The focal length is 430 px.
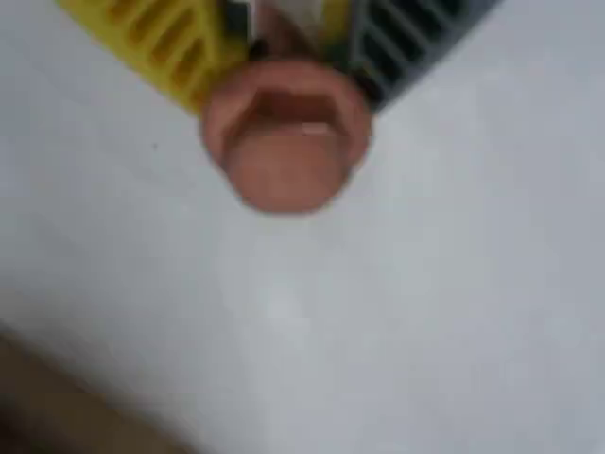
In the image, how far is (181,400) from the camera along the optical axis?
294mm

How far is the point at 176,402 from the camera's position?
294 millimetres

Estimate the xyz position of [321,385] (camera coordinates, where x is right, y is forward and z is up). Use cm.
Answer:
(2.1, 30.3, -11.5)

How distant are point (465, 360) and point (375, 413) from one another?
0.076 meters

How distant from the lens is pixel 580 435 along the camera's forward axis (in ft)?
1.036

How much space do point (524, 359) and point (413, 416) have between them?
9.2 centimetres

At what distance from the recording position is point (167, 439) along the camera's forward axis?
289 mm

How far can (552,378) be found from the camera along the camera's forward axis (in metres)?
0.317

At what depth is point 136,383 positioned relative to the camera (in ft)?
0.958

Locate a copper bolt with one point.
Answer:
[285, 142]

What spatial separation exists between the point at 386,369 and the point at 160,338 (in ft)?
0.526

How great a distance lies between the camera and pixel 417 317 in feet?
1.028

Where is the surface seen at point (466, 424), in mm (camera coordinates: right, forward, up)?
(124, 309, -145)

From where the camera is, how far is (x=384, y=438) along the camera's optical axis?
0.994 feet

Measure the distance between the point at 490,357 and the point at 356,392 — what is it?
10.2 centimetres
